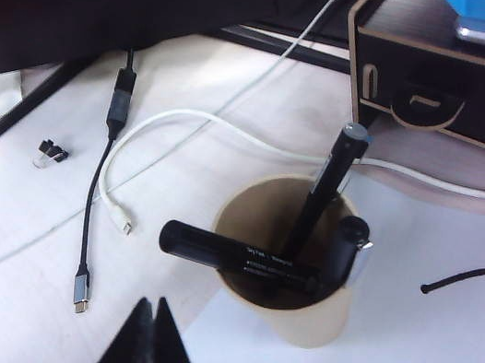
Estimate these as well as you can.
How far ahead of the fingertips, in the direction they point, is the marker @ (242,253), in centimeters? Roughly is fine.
8 centimeters

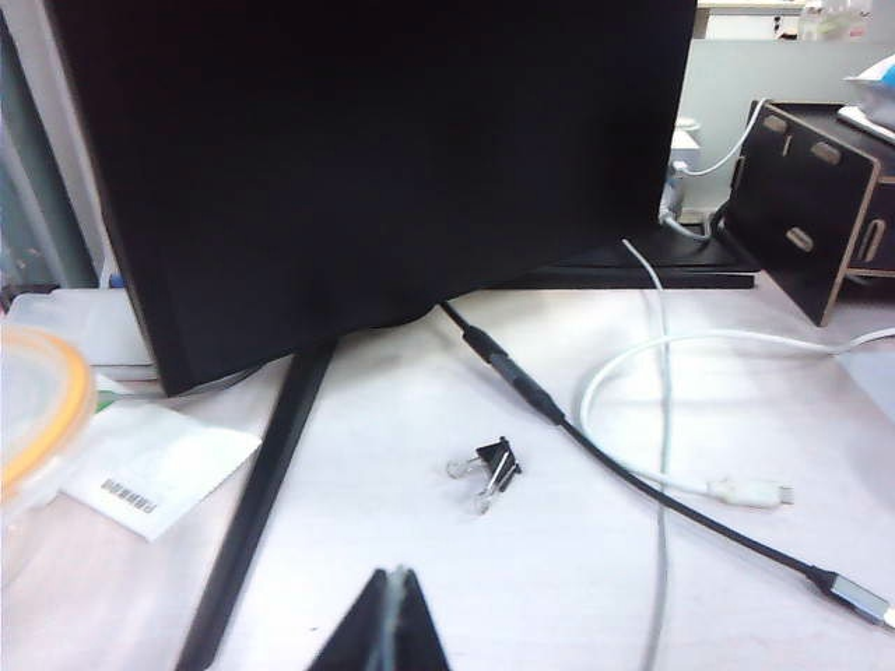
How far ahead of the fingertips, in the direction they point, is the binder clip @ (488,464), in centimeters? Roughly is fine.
17 centimeters

